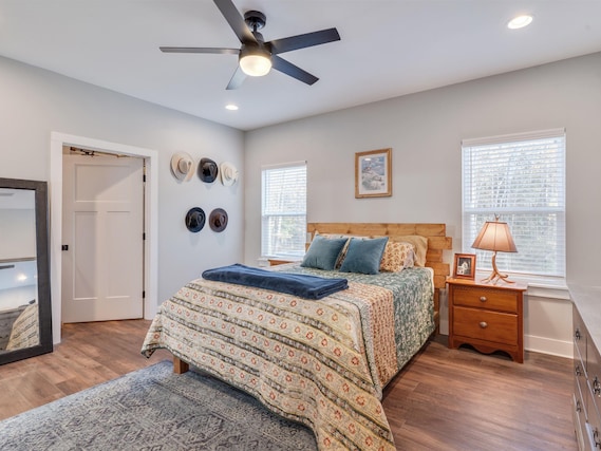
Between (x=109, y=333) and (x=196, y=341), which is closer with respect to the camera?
(x=196, y=341)

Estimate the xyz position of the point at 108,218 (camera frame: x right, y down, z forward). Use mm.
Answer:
(-2415, -94, 4126)

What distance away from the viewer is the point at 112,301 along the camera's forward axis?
162 inches

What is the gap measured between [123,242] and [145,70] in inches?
82.8

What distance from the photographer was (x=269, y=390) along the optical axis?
6.21ft

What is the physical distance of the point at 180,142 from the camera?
4.39 meters

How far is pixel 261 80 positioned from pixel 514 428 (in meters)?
3.54

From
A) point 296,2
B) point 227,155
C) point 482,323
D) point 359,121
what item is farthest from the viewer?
point 227,155

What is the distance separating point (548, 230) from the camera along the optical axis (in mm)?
2918

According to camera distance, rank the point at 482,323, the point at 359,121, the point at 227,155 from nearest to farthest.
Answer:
the point at 482,323, the point at 359,121, the point at 227,155

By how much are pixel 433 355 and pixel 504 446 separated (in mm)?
1199

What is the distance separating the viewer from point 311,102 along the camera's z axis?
4009 millimetres

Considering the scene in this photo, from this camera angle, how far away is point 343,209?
4238 millimetres

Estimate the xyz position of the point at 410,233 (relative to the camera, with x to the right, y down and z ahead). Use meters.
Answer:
(1.27, 0.10, 3.63)

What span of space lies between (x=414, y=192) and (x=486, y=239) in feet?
3.35

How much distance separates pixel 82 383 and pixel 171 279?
192 cm

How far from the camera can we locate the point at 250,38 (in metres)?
2.12

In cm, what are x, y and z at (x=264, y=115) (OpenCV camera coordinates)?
(-50, -154, 451)

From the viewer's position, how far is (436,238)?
3434 mm

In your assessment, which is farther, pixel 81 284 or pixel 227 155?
pixel 227 155

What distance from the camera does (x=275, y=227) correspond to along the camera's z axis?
498cm

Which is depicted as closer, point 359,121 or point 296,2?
point 296,2

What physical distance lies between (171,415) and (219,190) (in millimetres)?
3347
